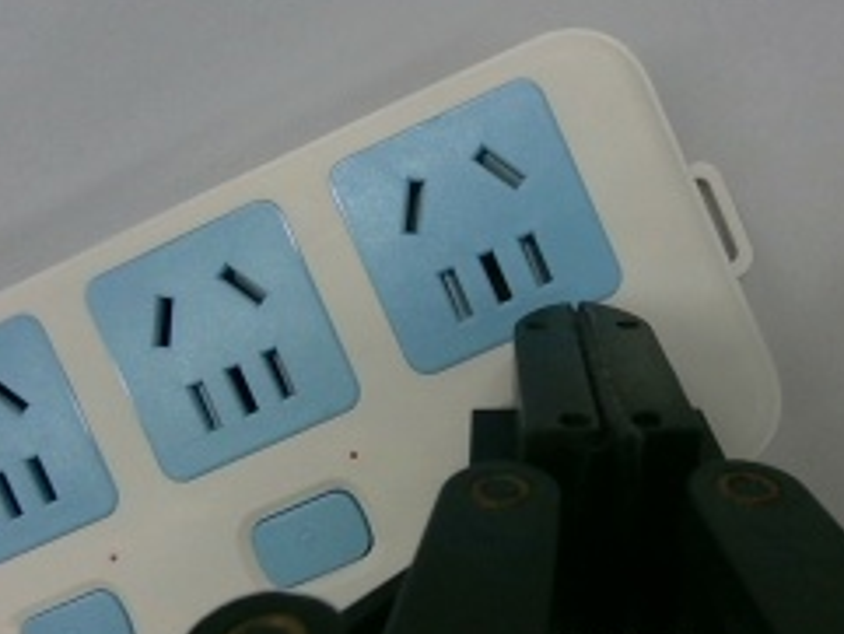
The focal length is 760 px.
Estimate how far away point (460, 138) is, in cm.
11.2
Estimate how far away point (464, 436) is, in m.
0.113
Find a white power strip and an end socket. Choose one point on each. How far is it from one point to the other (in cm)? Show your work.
White power strip: pixel (299, 352), depth ~ 11.4 cm
End socket: pixel (474, 218), depth ~ 11.2 cm
Difference across the image ~ 3.3 cm
Depth difference = 11.4 - 11.2 = 0.2 cm
Total distance = sqrt(difference across the image**2 + depth difference**2) = sqrt(3.3**2 + 0.2**2) = 3.3 cm
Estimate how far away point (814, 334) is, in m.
0.138
